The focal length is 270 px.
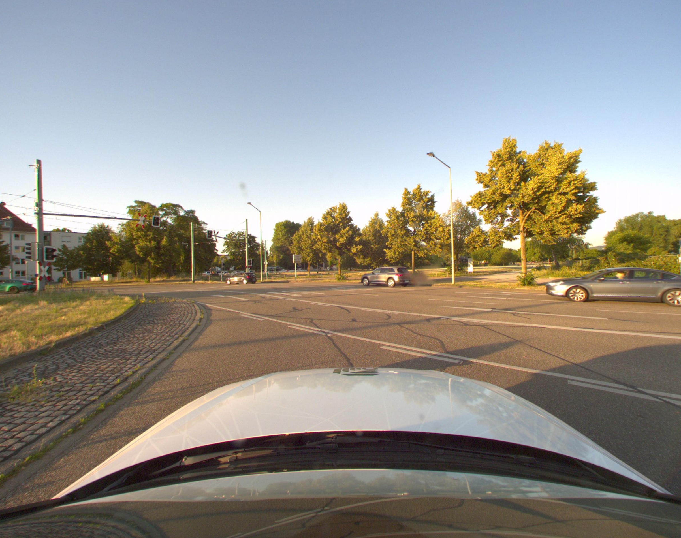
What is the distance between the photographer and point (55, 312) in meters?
9.56

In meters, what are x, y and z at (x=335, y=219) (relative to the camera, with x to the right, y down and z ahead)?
(-0.45, -5.86, 33.14)

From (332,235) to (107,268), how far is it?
4135 cm

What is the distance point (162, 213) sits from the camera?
4768 cm

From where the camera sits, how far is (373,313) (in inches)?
357

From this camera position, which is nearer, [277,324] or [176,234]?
[277,324]

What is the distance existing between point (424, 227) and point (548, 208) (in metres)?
10.1

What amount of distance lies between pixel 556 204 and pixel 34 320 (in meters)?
23.2

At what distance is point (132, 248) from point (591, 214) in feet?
170

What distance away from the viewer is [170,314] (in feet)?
30.8

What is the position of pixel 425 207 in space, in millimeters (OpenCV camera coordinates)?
(8530, -5997, 26901)

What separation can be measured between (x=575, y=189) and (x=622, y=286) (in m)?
7.11

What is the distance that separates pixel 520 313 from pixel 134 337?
1048 centimetres

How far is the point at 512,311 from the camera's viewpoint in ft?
29.5

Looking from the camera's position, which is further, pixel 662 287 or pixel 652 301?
pixel 652 301

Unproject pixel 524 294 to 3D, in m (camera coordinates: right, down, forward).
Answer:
(10.16, 1.36, 14.66)

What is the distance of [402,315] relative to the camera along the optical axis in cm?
868

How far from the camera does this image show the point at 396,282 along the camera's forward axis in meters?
21.2

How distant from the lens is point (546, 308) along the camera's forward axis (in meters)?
9.52

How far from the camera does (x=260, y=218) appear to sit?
3807 cm

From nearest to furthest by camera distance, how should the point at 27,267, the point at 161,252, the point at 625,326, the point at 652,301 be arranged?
the point at 625,326
the point at 652,301
the point at 161,252
the point at 27,267

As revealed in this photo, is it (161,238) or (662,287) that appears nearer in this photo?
(662,287)

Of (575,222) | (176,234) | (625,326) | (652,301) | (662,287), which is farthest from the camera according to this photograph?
(176,234)
